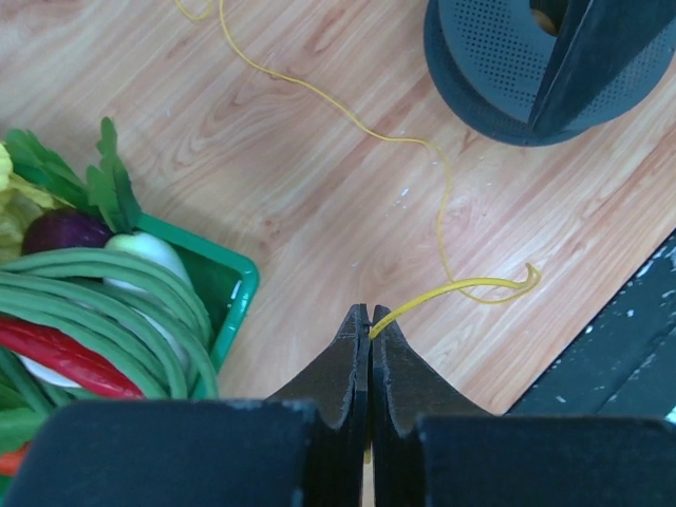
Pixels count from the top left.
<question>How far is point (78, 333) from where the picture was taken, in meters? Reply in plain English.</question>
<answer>Point (78, 333) sits 0.317 meters from the camera.</answer>
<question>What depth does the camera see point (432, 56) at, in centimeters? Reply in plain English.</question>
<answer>The z-distance from the camera to point (432, 56) is 40.5 centimeters.</answer>
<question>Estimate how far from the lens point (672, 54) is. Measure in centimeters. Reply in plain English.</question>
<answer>In camera coordinates, point (672, 54) has a depth of 34.3 centimeters.</answer>
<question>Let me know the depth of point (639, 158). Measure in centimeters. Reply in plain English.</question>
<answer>Measured from the camera, point (639, 158) is 41.2 centimeters away.</answer>
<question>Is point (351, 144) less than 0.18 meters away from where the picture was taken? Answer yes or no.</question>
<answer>no</answer>
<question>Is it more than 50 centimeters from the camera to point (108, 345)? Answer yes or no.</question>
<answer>no</answer>
